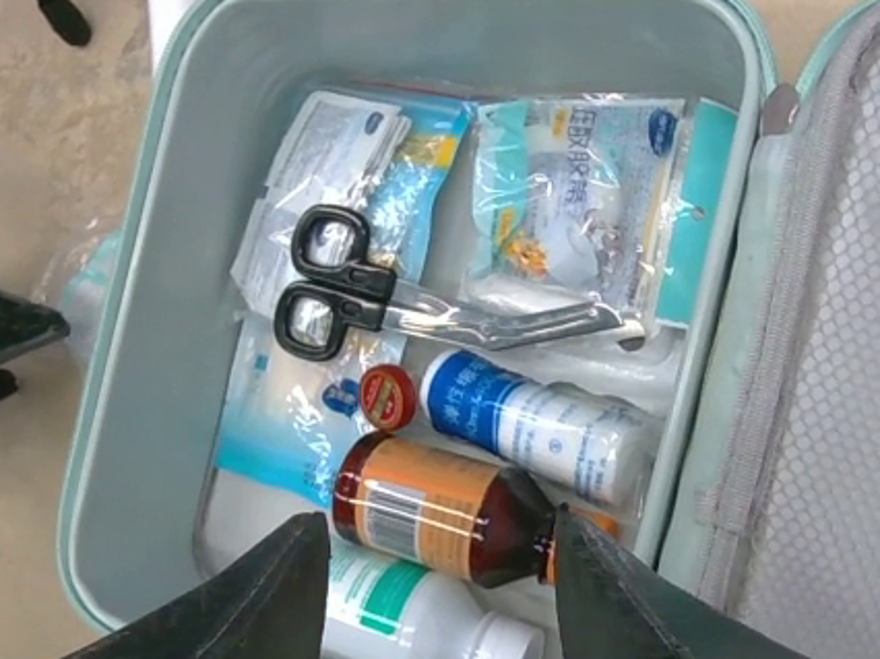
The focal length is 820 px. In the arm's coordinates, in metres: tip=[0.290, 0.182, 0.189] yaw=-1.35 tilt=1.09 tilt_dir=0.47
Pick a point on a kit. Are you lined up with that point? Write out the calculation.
Kit: at (866, 480)
Going straight down, the gripper lands at: (641, 545)
Gap right in the picture: about 0.075 m
Gap up in the picture: about 0.014 m
Picture right, in the arm's axes = (cos(yaw), sin(yaw)) = (cos(-1.35), sin(-1.35)) = (0.219, -0.976)
Picture up, in the arm's axes = (-sin(yaw), cos(yaw)) = (0.976, 0.219)
Move = gap right * picture right + gap up * picture up = 0.075 * (0.219, -0.976) + 0.014 * (0.976, 0.219) = (0.030, -0.070) m
Target = tip + move = (0.290, 0.182) + (0.030, -0.070) = (0.320, 0.112) m
Length of the move = sqrt(0.030^2 + (-0.070)^2) = 0.076 m
Lined up (within 0.02 m)? 0.076 >= 0.02, so no
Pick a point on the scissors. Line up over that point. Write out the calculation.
Scissors: at (341, 296)
Going straight down, the gripper lands at: (641, 545)
Gap right in the picture: about -0.104 m
Gap up in the picture: about 0.098 m
Picture right, in the arm's axes = (cos(yaw), sin(yaw)) = (cos(-1.35), sin(-1.35)) = (0.219, -0.976)
Picture up, in the arm's axes = (-sin(yaw), cos(yaw)) = (0.976, 0.219)
Move = gap right * picture right + gap up * picture up = -0.104 * (0.219, -0.976) + 0.098 * (0.976, 0.219) = (0.073, 0.123) m
Target = tip + move = (0.290, 0.182) + (0.073, 0.123) = (0.363, 0.305) m
Length of the move = sqrt(0.073^2 + 0.123^2) = 0.143 m
Lined up before the move (within 0.02 m)? 0.143 >= 0.02, so no
